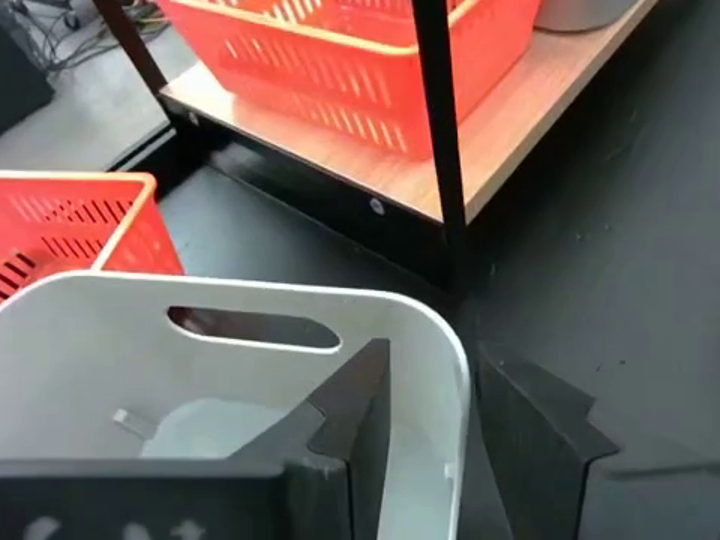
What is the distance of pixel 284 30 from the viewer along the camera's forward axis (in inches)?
6.94

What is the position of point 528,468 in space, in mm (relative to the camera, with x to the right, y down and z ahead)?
(26, 31, 73)

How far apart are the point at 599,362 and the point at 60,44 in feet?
10.411

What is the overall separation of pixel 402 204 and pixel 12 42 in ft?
8.496

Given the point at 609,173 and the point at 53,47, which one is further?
the point at 53,47

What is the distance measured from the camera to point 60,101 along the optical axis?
224.4 cm

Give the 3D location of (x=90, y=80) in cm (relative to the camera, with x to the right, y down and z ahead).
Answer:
(-123.3, -87.1, 229.9)

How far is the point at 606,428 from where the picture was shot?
0.063 metres

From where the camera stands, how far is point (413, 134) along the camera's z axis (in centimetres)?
18.2

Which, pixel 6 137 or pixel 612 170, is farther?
pixel 6 137

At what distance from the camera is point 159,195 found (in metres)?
0.302

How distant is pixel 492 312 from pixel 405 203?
0.203 ft

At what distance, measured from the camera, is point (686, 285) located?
0.626 ft

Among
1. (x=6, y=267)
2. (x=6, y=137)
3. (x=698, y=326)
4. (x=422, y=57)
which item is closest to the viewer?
(x=422, y=57)

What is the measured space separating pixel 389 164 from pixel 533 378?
0.437 feet

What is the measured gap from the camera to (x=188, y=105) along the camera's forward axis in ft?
0.855

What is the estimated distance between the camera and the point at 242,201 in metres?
0.282
